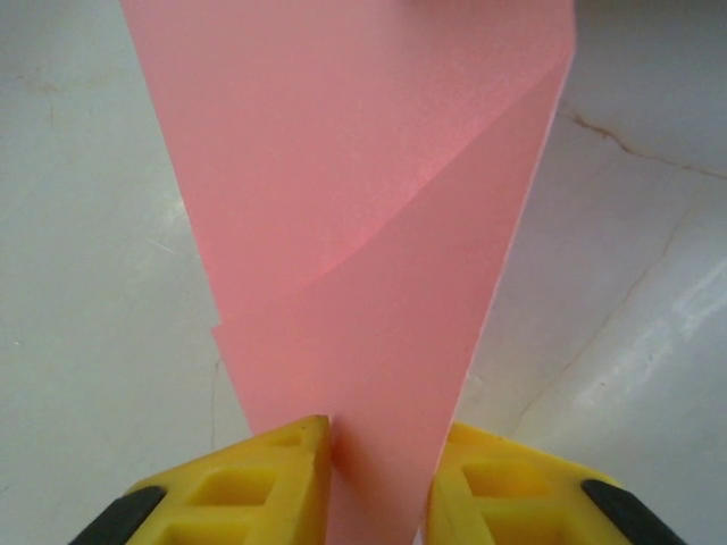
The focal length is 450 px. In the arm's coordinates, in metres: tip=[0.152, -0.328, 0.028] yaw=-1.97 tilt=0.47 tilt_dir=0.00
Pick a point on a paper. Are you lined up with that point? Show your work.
Paper: at (354, 142)
Spot straight below the gripper: (371, 438)
Error right in the image ~ -0.004 m
Error up in the image ~ 0.064 m
Image right, in the arm's axes = (cos(yaw), sin(yaw)) = (cos(-1.97), sin(-1.97)) = (-0.389, -0.921)
Image up, in the arm's axes = (-sin(yaw), cos(yaw)) = (0.921, -0.389)
Move = error right * image right + error up * image up = -0.004 * (-0.389, -0.921) + 0.064 * (0.921, -0.389) = (0.061, -0.021) m
New position = tip + move = (0.152, -0.328) + (0.061, -0.021) = (0.213, -0.349) m
Distance to move = sqrt(0.061**2 + (-0.021)**2) = 0.065 m
Lined up (within 0.02 m)? 0.065 >= 0.02, so no
